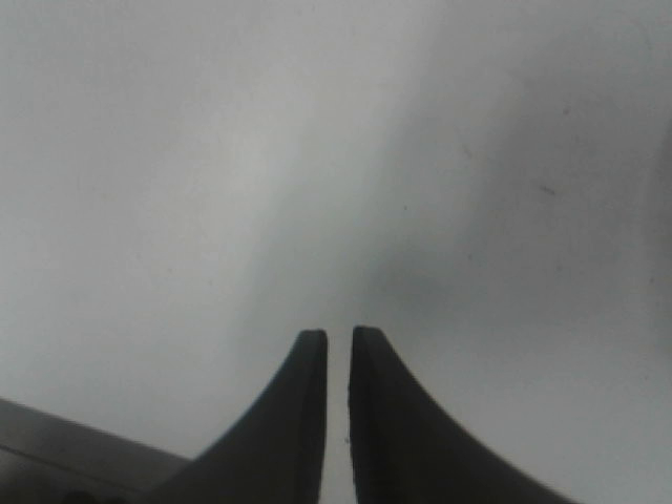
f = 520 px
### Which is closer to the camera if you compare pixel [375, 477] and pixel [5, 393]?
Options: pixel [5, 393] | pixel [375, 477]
pixel [375, 477]

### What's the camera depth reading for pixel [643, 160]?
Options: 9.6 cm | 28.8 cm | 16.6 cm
16.6 cm

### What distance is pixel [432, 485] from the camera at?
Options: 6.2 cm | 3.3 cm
6.2 cm

